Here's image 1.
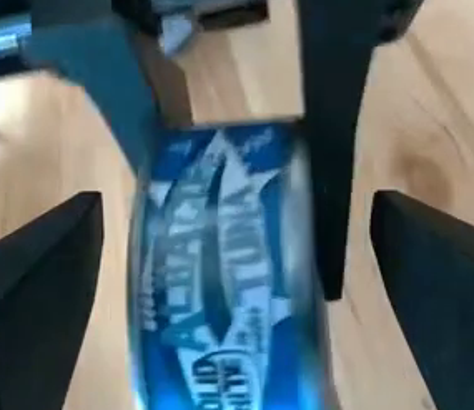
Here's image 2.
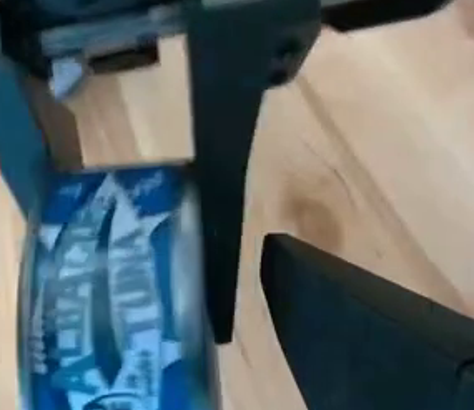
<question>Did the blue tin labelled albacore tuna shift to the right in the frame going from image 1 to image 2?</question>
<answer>no</answer>
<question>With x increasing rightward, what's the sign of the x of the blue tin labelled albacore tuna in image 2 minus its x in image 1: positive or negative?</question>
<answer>negative</answer>
